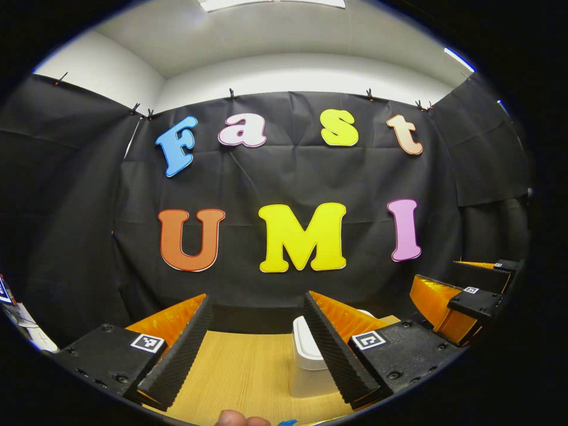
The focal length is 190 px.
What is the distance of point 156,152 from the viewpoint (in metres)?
0.73

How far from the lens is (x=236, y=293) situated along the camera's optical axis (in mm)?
569

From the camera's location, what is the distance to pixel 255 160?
27.86 inches

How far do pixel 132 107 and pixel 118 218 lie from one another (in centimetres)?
79.4

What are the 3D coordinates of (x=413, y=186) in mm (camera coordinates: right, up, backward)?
(545, 126, -640)

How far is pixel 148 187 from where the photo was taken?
661 millimetres

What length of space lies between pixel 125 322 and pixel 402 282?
1162mm

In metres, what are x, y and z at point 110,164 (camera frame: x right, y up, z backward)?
(-0.791, 0.268, -0.560)

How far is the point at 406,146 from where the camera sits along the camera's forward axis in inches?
27.49

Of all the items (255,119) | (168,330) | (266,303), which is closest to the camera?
(168,330)

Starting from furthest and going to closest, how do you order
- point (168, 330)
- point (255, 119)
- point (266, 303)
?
point (255, 119), point (266, 303), point (168, 330)

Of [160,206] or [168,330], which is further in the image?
[160,206]

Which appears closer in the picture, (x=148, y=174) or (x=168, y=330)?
(x=168, y=330)

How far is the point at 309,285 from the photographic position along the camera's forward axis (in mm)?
605

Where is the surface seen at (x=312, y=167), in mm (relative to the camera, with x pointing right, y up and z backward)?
(116, 203, -710)

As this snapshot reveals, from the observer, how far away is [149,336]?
56 mm

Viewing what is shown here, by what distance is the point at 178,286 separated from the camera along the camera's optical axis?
1.831ft

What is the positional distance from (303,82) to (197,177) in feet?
3.06

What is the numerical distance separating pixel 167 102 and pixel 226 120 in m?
0.59

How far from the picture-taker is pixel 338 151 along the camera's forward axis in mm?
730

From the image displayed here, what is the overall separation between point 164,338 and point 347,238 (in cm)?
65.3

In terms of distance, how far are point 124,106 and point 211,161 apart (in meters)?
0.75
